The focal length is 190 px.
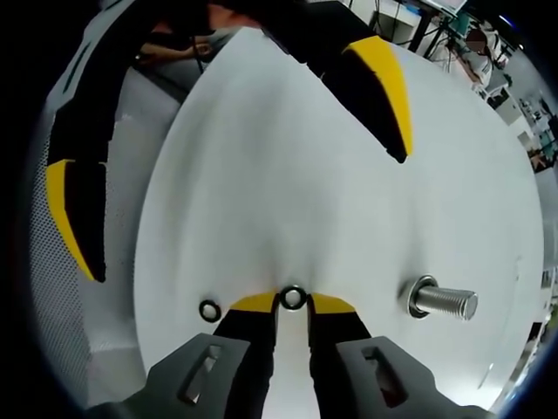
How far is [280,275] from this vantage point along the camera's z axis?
4.92 inches

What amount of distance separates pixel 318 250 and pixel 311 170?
6.1 cm

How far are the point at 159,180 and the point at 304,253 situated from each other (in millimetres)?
147

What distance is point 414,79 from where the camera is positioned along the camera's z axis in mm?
183

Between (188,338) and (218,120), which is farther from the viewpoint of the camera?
(218,120)

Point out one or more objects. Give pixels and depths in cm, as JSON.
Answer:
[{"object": "small washer", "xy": [292, 298], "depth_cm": 12.1}]

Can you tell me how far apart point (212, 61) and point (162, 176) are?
195mm

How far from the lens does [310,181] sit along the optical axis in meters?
0.140

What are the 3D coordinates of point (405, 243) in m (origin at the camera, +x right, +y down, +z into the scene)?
(0.099, 0.025, 0.128)

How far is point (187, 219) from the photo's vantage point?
13.5 cm

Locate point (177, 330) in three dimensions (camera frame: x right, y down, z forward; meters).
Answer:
(-0.091, 0.099, 0.113)

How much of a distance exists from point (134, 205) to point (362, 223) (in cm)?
20.7

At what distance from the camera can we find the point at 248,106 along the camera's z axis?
0.160 metres

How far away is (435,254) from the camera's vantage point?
0.125 meters

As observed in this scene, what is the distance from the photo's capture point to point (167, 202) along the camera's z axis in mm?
138

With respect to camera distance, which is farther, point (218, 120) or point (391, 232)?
point (218, 120)

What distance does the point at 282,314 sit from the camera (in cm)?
11.8

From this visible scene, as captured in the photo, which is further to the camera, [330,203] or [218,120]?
[218,120]
